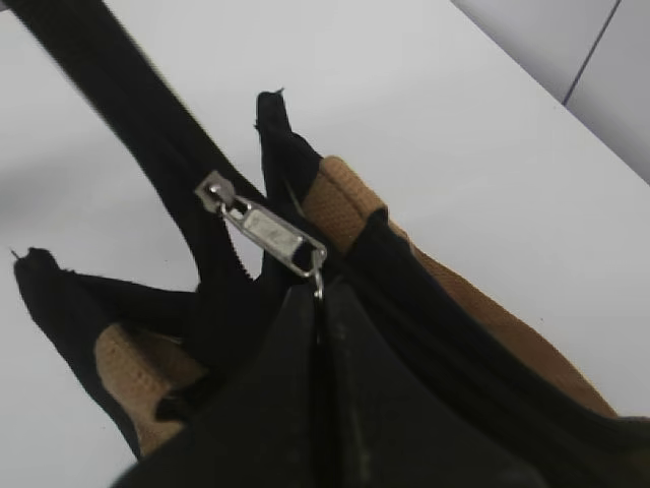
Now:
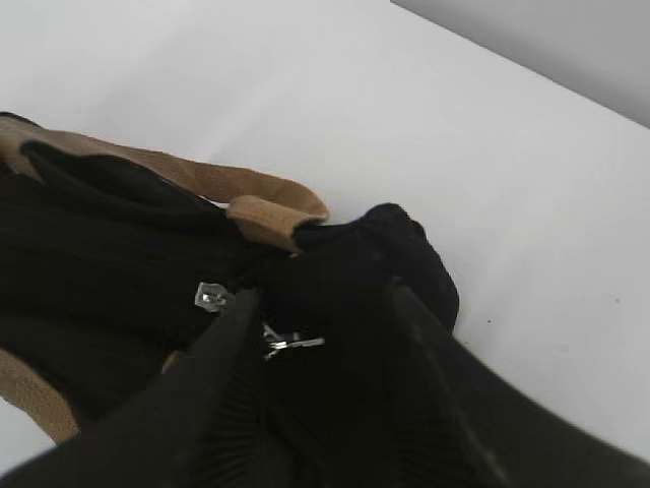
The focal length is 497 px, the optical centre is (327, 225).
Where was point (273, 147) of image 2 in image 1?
[447, 244]
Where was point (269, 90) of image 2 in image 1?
[457, 180]
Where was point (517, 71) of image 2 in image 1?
out of view
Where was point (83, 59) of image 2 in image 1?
[266, 72]
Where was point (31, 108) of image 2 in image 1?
[197, 100]
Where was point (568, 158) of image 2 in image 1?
out of view
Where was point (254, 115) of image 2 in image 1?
[433, 200]
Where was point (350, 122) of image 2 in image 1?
[543, 251]
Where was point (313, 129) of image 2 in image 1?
[497, 241]
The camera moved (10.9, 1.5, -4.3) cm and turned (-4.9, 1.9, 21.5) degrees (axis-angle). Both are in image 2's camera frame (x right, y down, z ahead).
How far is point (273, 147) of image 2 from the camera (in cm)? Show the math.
Match in image 1: (447, 244)
Lens distortion: small
Without the rotation = (447, 244) rotated by (4.9, -1.9, -21.5) degrees = (421, 160)
Shift in x = 421 - 273 = 148 px
Pixels from centre = 421 - 327 = 94 px
Depth = (focal length · move right - pixels from centre · move ahead) / shift = (497 · 10.9 - 94 · (-4.3)) / 148 = (5417.3 - (-404.2)) / 148 = 5821.5 / 148 = 39.3 cm
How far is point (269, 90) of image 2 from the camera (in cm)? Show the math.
Match in image 1: (457, 180)
Lens distortion: small
Without the rotation = (457, 180) rotated by (4.9, -1.9, -21.5) degrees = (408, 96)
Shift in x = 408 - 269 = 139 px
Pixels from centre = 408 - 327 = 81 px
Depth = (focal length · move right - pixels from centre · move ahead) / shift = (497 · 10.9 - 81 · (-4.3)) / 139 = (5417.3 - (-348.3)) / 139 = 5765.6 / 139 = 41.5 cm
